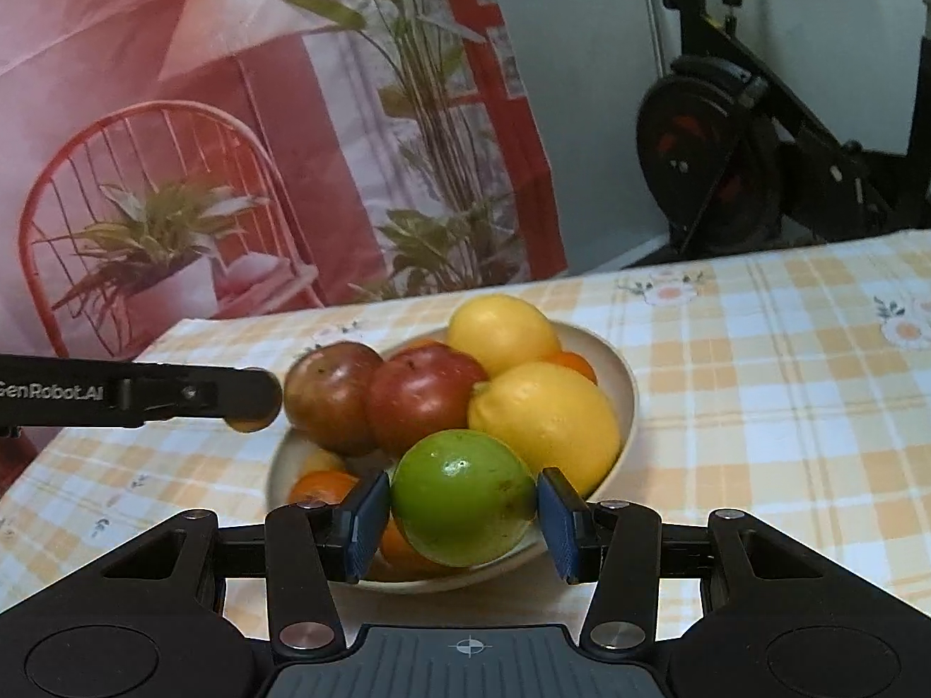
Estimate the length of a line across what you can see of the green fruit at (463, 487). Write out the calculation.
Actual span ≈ 3.9 cm
Opposite edges: (463, 429), (463, 568)
Span in pixels = 568 - 429 = 139 px
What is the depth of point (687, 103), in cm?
105.6
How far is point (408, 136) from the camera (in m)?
0.815
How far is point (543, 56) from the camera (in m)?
1.203
